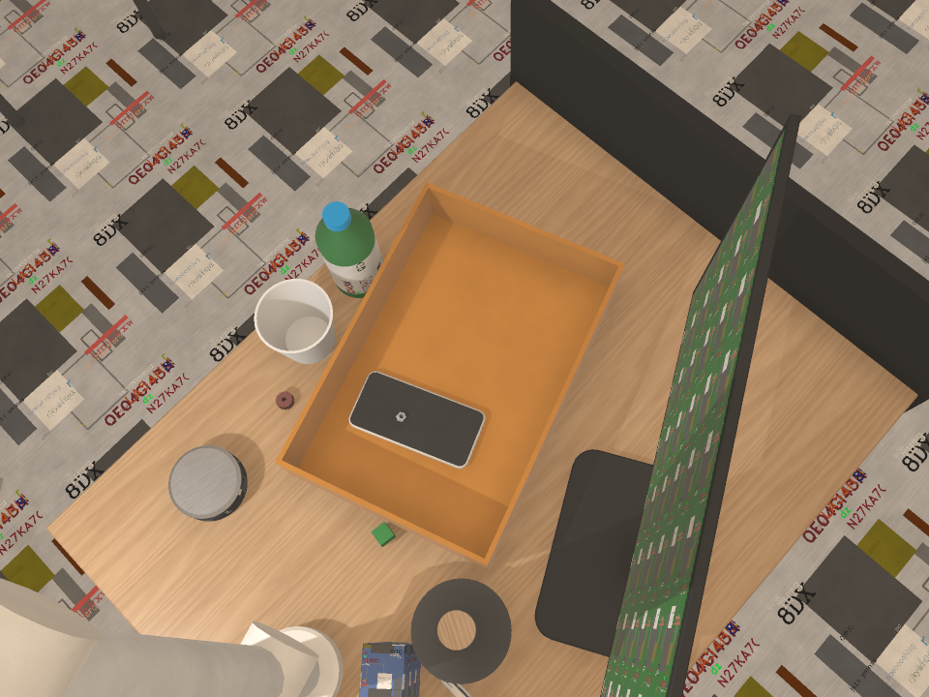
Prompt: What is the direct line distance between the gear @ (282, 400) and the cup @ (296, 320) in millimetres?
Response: Around 104 mm, point to point.

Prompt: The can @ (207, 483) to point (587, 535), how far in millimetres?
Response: Around 440 mm.

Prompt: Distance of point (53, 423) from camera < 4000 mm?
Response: yes

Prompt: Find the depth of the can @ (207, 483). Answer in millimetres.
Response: Around 1029 mm.

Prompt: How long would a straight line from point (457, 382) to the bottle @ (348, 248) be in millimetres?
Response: Around 212 mm.

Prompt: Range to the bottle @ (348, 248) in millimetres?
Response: About 1005 mm from the camera.

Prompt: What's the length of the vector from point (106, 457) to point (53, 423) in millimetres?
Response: Roughly 139 mm in a straight line.

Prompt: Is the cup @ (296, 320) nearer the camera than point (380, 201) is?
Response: yes

